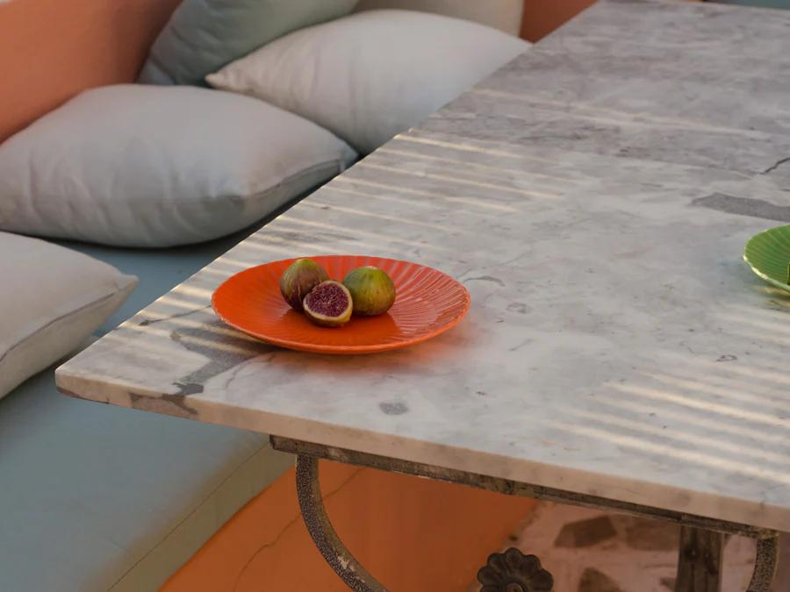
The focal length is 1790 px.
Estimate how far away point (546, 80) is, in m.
2.446
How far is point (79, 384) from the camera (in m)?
1.522
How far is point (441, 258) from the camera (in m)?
1.760
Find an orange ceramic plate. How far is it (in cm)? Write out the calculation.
Position in the image: (357, 336)
Endpoints: (215, 308), (468, 306)
Size in pixels = √((468 − 215)² + (308 − 306)²) = 253 px
Physical size ≈ 22.7 cm
Depth = focal length × physical size ÷ size in pixels = 1790 × 22.7 ÷ 253 = 160.6 cm
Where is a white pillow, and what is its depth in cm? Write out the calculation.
Position in the image: (372, 71)
Endpoints: (211, 84), (527, 45)
Size in pixels = √((527 − 211)² + (84 − 45)²) = 318 px
Physical size ≈ 50.7 cm
Depth = focal length × physical size ÷ size in pixels = 1790 × 50.7 ÷ 318 = 285.4 cm
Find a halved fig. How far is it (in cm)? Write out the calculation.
Position in the image: (328, 304)
Endpoints: (303, 304), (352, 303)
Size in pixels = √((352 − 303)² + (304 − 303)²) = 49 px
Physical size ≈ 4.3 cm
Depth = focal length × physical size ÷ size in pixels = 1790 × 4.3 ÷ 49 = 157.1 cm
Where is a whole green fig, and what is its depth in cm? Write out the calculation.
Position in the image: (369, 290)
Endpoints: (354, 269), (385, 311)
Size in pixels = √((385 − 354)² + (311 − 269)²) = 52 px
Physical size ≈ 4.7 cm
Depth = focal length × physical size ÷ size in pixels = 1790 × 4.7 ÷ 52 = 161.8 cm
